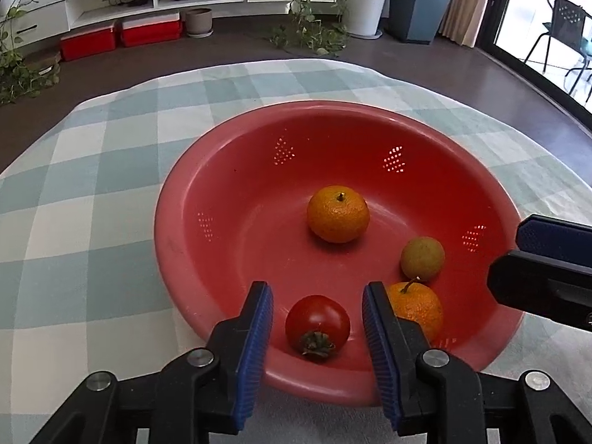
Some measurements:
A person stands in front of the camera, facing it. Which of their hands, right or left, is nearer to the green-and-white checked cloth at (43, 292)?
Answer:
right
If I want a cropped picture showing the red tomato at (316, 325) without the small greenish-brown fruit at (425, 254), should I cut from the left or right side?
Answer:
right
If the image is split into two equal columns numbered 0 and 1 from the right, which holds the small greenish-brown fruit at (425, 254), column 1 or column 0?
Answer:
column 0
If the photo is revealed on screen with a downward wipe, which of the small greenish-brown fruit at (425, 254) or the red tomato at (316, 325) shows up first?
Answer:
the small greenish-brown fruit
